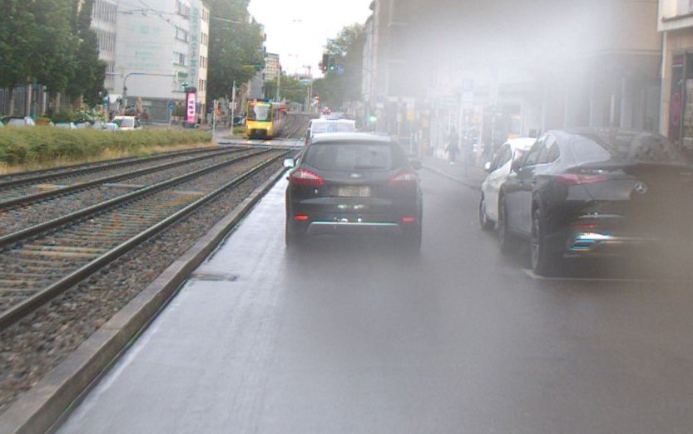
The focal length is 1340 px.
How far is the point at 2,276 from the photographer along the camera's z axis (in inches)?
553

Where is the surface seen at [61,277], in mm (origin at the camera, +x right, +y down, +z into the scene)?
(-2948, 589, 13944)

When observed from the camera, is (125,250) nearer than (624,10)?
Yes

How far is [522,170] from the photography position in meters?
17.1

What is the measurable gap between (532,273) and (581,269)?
1.92ft

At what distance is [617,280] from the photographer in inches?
566

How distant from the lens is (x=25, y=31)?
228 ft

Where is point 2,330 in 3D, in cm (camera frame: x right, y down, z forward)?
(-257, 80, 1013)

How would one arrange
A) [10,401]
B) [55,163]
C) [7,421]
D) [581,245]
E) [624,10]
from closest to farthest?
[7,421] → [10,401] → [581,245] → [624,10] → [55,163]

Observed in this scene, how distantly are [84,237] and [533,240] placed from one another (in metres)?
6.71

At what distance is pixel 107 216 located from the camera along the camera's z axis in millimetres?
22847

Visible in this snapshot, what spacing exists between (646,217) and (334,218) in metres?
4.06

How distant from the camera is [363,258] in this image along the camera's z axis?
16.3 metres

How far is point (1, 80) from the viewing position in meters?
69.5

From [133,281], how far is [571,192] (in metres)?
4.80

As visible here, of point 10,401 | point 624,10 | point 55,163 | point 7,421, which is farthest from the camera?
point 55,163

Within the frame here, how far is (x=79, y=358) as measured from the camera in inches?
323

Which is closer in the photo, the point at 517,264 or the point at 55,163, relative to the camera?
the point at 517,264

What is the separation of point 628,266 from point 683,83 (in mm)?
11390

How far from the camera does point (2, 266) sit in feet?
47.9

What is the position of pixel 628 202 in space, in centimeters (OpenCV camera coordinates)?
(297, -15, 1417)

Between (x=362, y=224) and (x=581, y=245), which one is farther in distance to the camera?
(x=362, y=224)

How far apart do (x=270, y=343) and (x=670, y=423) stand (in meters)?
3.27
